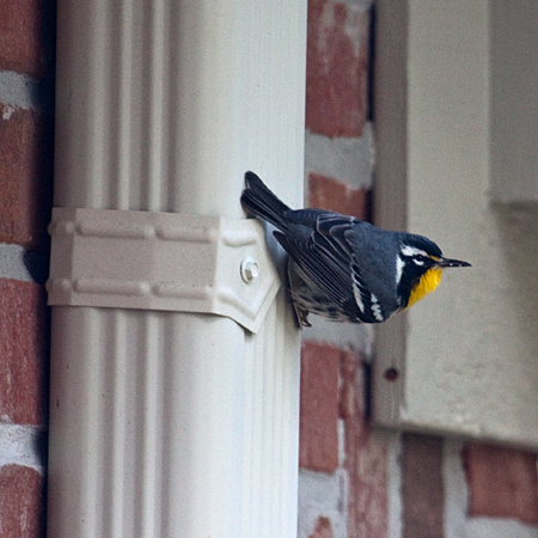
how wide is the bird, more than 9.7 centimeters? Reply YES or NO.
NO
Tell me how far into the scene the bird sits, measured from the camera. I need it in centimetres. No need to be exact. Number only.
78
